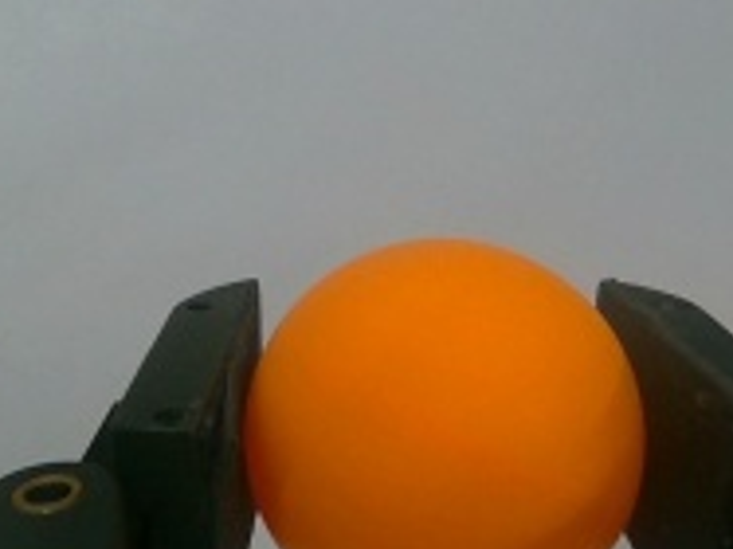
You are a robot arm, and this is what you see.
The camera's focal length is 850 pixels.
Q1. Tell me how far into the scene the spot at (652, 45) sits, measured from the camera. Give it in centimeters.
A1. 28.4 centimeters.

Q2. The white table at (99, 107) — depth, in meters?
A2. 0.235 meters.

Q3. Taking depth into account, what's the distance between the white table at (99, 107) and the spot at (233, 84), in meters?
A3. 0.038 meters.

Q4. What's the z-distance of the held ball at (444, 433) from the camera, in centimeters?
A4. 8.0 centimeters.

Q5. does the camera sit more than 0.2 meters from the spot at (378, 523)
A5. No.

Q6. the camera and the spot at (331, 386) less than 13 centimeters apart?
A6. Yes.

